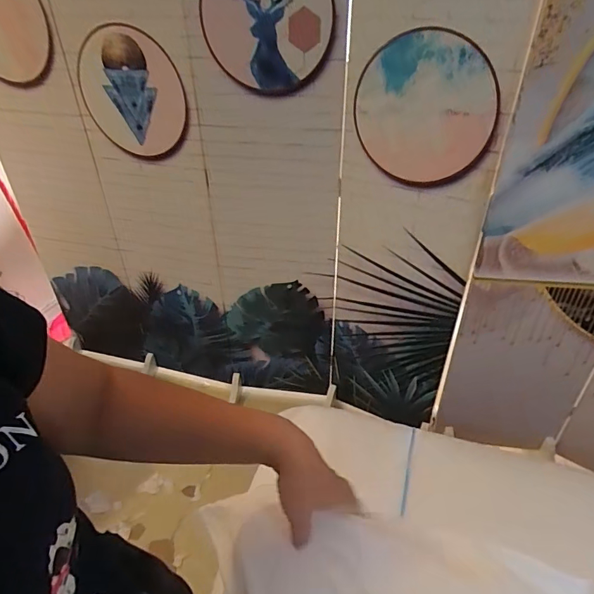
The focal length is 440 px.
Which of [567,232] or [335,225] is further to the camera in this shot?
[335,225]

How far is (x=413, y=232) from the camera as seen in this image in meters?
1.174

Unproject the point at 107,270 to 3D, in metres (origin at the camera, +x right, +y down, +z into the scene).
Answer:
(-0.647, -0.092, 1.484)

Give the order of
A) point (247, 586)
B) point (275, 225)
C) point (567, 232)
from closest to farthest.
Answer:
point (247, 586)
point (567, 232)
point (275, 225)

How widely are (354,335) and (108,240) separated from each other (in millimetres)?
860

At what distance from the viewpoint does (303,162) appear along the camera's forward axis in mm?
1202

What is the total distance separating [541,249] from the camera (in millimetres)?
1051

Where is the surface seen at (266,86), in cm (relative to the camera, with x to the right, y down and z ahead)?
(-7.7, -52.7, 108.9)

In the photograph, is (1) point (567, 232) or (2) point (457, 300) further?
(2) point (457, 300)

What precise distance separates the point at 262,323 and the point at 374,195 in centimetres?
59.1

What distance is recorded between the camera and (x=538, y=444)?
4.629 feet

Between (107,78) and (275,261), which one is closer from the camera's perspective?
(107,78)

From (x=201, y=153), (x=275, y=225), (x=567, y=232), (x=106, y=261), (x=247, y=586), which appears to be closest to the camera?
(x=247, y=586)

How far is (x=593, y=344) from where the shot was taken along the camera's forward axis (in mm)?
1155

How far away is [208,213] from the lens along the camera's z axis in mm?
1292

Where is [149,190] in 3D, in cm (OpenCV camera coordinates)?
(-43.0, -30.9, 126.7)

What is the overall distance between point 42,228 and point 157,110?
0.614m

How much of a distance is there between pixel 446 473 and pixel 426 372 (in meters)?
0.441

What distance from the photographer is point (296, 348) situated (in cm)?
155.4

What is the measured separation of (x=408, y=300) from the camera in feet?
4.222

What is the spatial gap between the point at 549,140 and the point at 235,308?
1.008 meters

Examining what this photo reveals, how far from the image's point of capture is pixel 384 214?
1.193 metres

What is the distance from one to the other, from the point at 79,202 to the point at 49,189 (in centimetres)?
9.0
